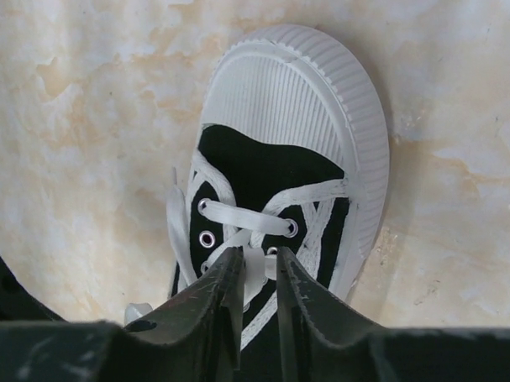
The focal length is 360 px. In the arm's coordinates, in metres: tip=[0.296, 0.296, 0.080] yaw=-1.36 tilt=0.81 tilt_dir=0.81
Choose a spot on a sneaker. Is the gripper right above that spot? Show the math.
Sneaker: at (288, 178)
Where the gripper would land: (316, 219)
Offset right in the picture ≈ 0.004 m
Offset up in the picture ≈ 0.029 m
Picture right, in the arm's axes = (cos(yaw), sin(yaw)) = (cos(-1.36), sin(-1.36)) = (0.209, -0.978)
Picture up, in the arm's axes = (-sin(yaw), cos(yaw)) = (0.978, 0.209)
Move = offset right × picture right + offset up × picture up = 0.004 × (0.209, -0.978) + 0.029 × (0.978, 0.209) = (0.029, 0.002) m
New position = tip + move = (0.296, 0.296) + (0.029, 0.002) = (0.325, 0.298) m
Length of the move = √(0.029² + 0.002²) = 0.029 m
Lined up (within 0.02 m)? 0.029 ≥ 0.02, so no
